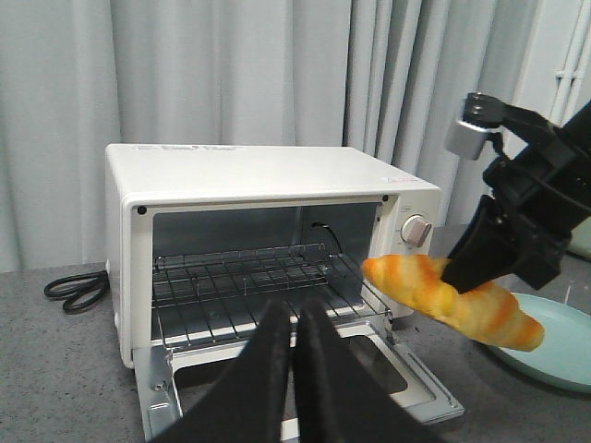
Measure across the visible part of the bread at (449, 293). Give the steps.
True size ≈ 14.5 cm
Edges: (378, 258), (541, 340)
Size in pixels = √((541 - 378)² + (340 - 258)²) = 182 px
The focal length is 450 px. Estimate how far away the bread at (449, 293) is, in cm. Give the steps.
Distance = focal length × true size / size in pixels = 450 × 14.5 / 182 = 35.9 cm
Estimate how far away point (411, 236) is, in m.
0.541
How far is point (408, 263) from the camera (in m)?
0.382
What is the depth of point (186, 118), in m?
0.693
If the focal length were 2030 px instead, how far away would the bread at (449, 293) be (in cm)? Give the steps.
Distance = focal length × true size / size in pixels = 2030 × 14.5 / 182 = 161.7 cm
